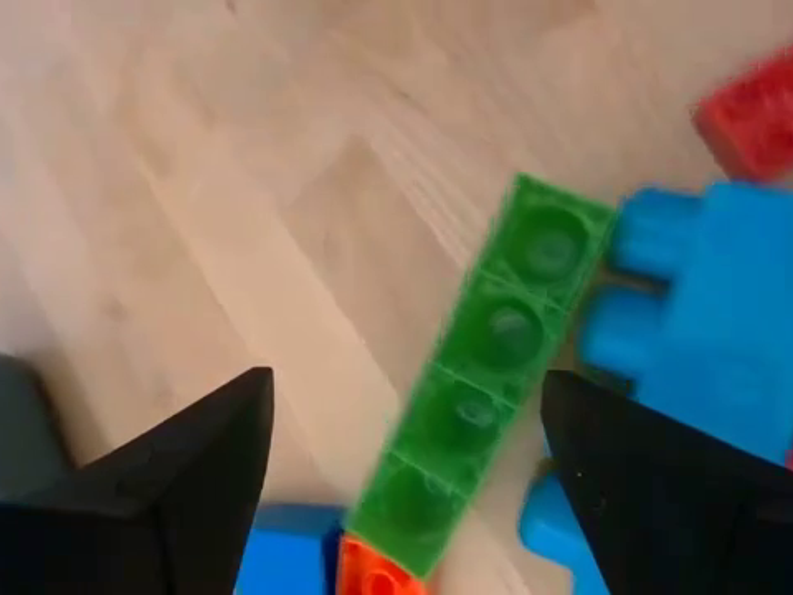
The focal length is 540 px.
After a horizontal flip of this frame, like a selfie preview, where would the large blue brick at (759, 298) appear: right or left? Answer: left
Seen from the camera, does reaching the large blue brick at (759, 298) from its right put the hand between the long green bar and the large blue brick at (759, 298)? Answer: no
